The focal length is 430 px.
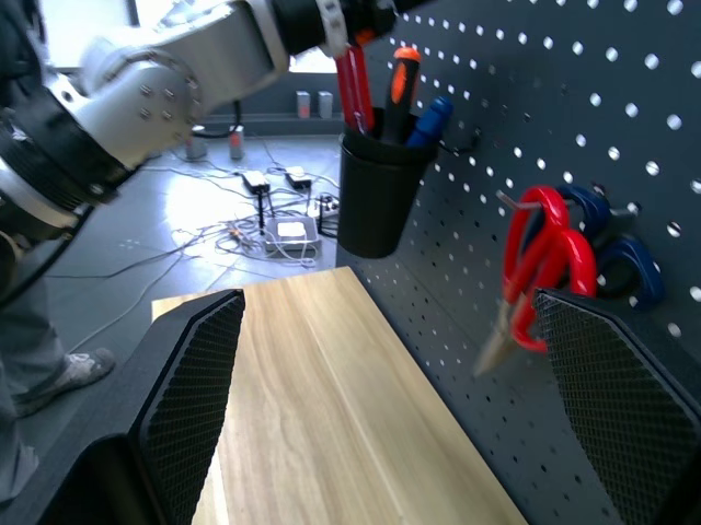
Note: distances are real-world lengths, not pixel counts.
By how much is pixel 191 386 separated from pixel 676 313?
0.222 meters

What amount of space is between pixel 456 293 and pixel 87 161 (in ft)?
1.019

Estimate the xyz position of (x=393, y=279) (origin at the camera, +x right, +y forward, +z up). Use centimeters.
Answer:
(6.2, 54.5, -2.1)

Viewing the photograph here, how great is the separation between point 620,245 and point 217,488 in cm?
35.9

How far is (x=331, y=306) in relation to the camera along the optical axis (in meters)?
0.585

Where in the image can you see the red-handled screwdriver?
[353, 82]

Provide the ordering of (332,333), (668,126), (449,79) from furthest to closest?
(332,333)
(449,79)
(668,126)

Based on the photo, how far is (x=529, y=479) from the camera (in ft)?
1.162

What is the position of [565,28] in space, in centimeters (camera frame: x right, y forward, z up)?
(12.1, 23.3, 12.8)

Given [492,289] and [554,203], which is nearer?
[554,203]

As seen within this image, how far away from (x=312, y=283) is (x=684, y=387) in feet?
1.875

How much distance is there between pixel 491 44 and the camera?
290 mm

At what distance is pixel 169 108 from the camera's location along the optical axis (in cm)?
22.2

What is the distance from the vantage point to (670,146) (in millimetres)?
191

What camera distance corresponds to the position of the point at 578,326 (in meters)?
0.086

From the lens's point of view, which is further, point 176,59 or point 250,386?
point 250,386

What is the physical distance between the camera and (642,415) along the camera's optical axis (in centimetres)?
6.9

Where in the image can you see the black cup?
(378, 186)

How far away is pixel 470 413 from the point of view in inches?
16.62
